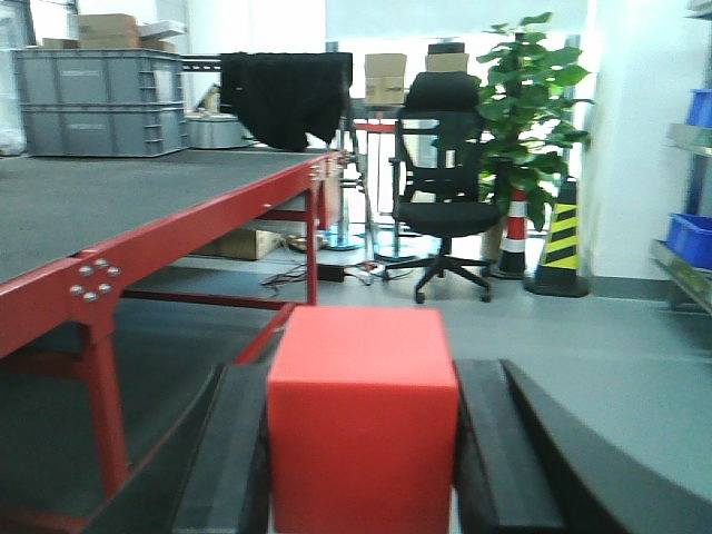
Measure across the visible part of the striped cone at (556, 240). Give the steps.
Physical size ~ 49.2 cm
Endpoints: (556, 203), (556, 295)
Size in the image = 295 - 203 = 92 px
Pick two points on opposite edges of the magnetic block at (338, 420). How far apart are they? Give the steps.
Physical size ~ 3.2 cm
Endpoints: (268, 420), (455, 420)
Size in the image = 455 - 268 = 187 px
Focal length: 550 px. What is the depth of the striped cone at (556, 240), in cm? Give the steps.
Depth = focal length * physical size / size in the image = 550 * 49.2 / 92 = 294.1 cm
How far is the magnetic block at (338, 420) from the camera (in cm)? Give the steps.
Depth = focal length * physical size / size in the image = 550 * 3.2 / 187 = 9.4 cm
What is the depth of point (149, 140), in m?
2.373
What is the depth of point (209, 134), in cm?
270.3
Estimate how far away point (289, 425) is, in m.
0.093
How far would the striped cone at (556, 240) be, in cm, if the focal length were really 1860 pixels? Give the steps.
Depth = focal length * physical size / size in the image = 1860 * 49.2 / 92 = 994.7 cm
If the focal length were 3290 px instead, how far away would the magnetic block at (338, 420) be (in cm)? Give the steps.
Depth = focal length * physical size / size in the image = 3290 * 3.2 / 187 = 56.3 cm
